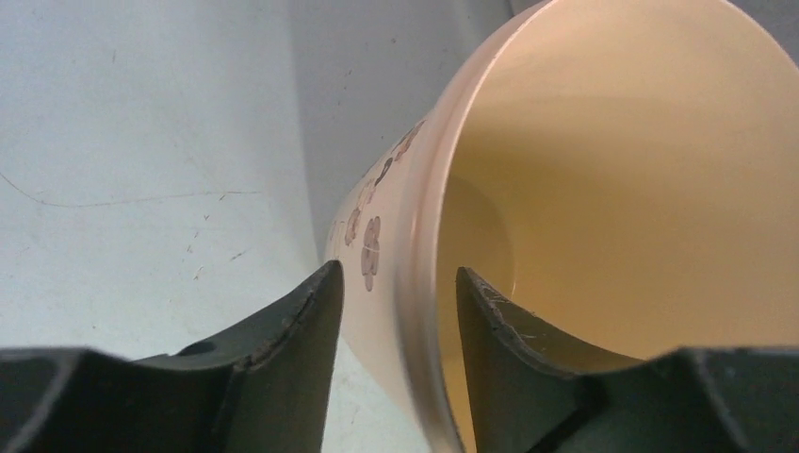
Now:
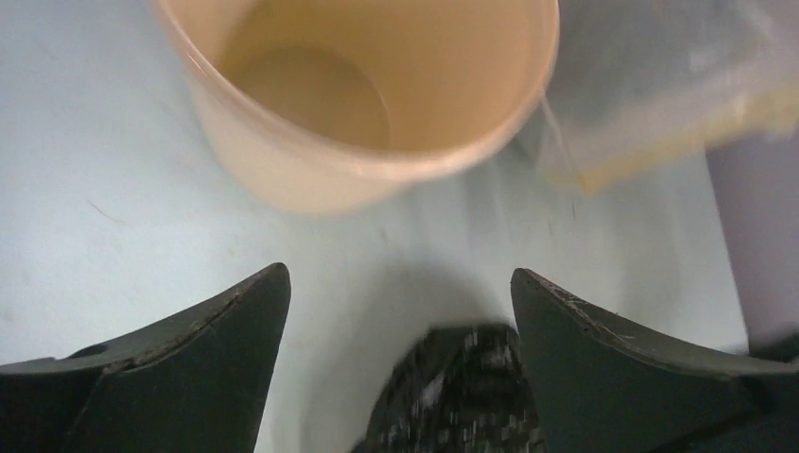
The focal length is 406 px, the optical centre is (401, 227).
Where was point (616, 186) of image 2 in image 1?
hidden
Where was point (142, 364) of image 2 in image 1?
on the gripper
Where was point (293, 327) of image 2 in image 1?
hidden
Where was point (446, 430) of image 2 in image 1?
out of view
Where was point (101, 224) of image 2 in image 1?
[13, 204]
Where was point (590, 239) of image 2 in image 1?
hidden
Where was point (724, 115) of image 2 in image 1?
out of view
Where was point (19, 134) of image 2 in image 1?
out of view
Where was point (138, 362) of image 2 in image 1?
on the gripper
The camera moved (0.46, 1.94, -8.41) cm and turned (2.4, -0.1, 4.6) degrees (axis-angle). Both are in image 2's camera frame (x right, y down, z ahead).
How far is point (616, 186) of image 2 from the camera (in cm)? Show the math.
Match in image 1: hidden, so can't triangulate
Depth by eye ~ 59.6 cm
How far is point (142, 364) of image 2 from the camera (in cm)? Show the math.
Match in image 1: it moves with the camera, so can't triangulate
Depth by eye ~ 6.6 cm
